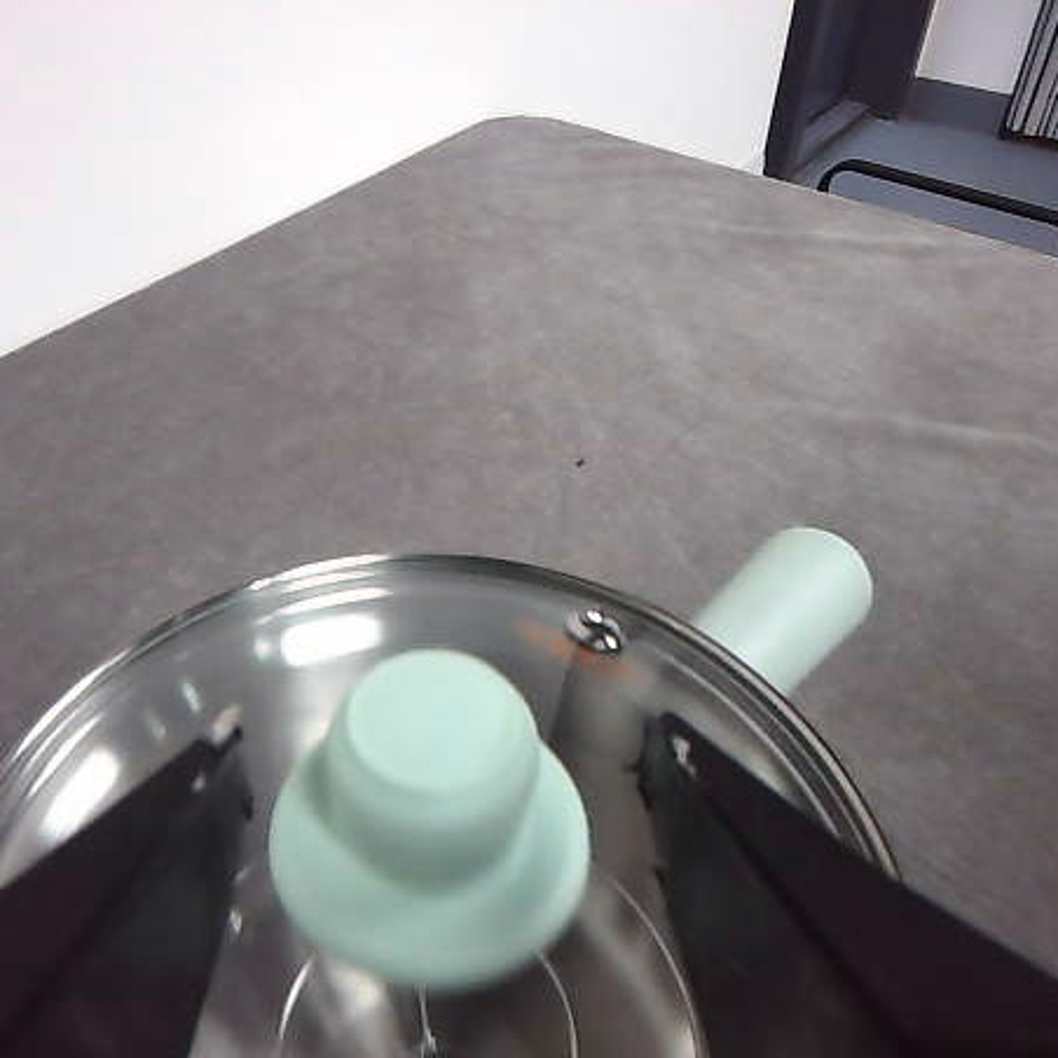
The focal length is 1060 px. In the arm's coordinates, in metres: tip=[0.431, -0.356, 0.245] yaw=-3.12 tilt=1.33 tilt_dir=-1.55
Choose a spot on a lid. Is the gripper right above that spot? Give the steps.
Lid: at (427, 813)
Spot straight below the gripper: (467, 981)
Error right in the picture ≈ -0.005 m
Error up in the picture ≈ 0.012 m
Picture right, in the arm's axes = (cos(yaw), sin(yaw)) = (cos(-3.12), sin(-3.12)) = (-1.000, -0.022)
Picture up, in the arm's axes = (-sin(yaw), cos(yaw)) = (0.022, -1.000)
Move = error right × picture right + error up × picture up = -0.005 × (-1.000, -0.022) + 0.012 × (0.022, -1.000) = (0.005, -0.012) m
New position = tip + move = (0.431, -0.356) + (0.005, -0.012) = (0.436, -0.368) m
Distance to move = √(0.005² + (-0.012)²) = 0.013 m
Lined up (within 0.02 m)? 0.013 < 0.02, so yes
